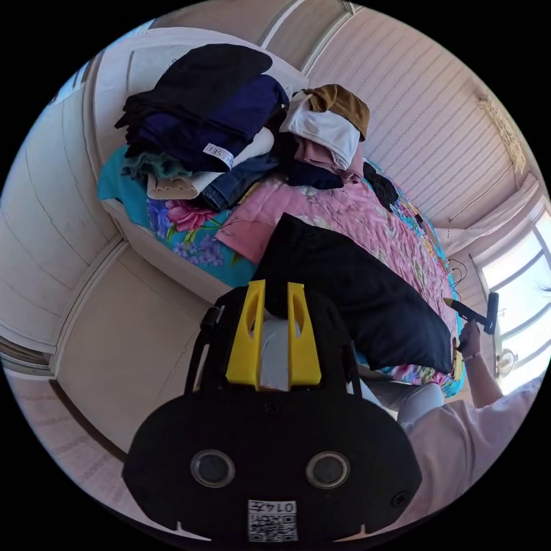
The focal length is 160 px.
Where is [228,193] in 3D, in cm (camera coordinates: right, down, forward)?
(-10.5, -18.8, 30.8)

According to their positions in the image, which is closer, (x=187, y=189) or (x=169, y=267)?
(x=187, y=189)

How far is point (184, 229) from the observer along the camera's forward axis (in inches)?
12.35

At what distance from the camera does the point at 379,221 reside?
62.0 centimetres

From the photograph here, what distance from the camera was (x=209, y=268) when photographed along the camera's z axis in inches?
13.29

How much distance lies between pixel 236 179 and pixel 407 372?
0.812 m

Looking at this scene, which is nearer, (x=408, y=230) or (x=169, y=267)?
(x=169, y=267)

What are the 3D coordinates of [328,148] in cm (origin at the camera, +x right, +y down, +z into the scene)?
(13.3, -34.5, 32.2)

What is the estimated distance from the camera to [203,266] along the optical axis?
0.336 metres

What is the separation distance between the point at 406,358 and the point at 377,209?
2.191 ft

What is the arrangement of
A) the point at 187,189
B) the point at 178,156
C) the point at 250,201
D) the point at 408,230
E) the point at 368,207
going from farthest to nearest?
the point at 408,230 → the point at 368,207 → the point at 250,201 → the point at 187,189 → the point at 178,156

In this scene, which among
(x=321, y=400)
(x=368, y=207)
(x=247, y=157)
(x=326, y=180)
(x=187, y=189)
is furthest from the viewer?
(x=368, y=207)

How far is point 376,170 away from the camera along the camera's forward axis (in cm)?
123.6

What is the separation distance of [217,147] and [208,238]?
7.27 inches

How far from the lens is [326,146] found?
1.039 feet

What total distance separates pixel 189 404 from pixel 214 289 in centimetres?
35.8

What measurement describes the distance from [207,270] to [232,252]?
0.074 metres

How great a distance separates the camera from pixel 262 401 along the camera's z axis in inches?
1.88

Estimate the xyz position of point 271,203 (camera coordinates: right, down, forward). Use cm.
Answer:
(-1.5, -19.1, 37.0)

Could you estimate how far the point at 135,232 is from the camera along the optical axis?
0.331 meters

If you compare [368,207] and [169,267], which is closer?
[169,267]

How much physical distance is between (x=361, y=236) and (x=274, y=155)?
1.203 ft

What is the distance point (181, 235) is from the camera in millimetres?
317
